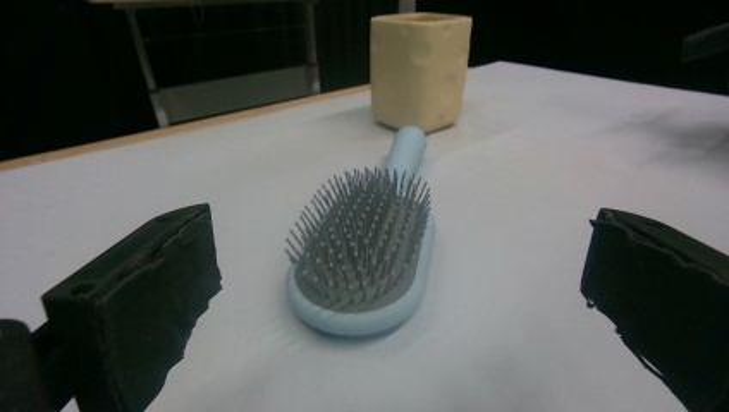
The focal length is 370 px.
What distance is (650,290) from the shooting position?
0.074m

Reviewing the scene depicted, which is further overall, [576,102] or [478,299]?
[576,102]

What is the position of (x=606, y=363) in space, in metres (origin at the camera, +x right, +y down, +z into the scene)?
(0.108, 0.070, 0.165)

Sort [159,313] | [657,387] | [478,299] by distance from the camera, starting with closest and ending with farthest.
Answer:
[159,313] → [657,387] → [478,299]

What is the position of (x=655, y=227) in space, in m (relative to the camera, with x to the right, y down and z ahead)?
(0.063, 0.005, 0.080)

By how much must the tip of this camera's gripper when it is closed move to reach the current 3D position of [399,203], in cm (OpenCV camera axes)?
(1.0, -0.9, 10.0)

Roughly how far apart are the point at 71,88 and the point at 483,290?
1.707 m

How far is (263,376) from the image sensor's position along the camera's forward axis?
163mm

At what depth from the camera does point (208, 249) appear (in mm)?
88

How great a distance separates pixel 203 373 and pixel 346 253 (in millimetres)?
83

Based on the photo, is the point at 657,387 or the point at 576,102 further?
the point at 576,102

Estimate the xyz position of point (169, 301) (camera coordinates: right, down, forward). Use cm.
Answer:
(-3.8, 1.9, 7.2)

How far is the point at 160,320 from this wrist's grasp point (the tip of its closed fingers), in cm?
6.6

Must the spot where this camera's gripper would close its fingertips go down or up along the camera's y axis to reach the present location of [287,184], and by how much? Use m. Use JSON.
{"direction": "up", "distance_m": 0.026}

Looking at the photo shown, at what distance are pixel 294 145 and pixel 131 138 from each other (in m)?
0.202

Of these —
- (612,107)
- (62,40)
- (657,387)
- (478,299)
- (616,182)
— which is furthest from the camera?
(62,40)

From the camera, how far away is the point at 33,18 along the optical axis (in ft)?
4.060

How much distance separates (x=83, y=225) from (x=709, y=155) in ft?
1.760

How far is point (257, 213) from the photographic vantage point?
277 millimetres

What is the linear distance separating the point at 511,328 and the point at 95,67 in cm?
173.8

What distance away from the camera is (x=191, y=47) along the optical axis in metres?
1.696

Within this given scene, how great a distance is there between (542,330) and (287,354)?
12.3 centimetres

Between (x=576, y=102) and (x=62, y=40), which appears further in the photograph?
(x=62, y=40)

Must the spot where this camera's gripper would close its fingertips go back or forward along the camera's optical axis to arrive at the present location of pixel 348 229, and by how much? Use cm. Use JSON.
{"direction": "forward", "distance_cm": 8.0}

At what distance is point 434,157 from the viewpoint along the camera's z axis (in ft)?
1.172

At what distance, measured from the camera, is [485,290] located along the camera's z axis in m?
0.206

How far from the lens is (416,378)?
161 mm
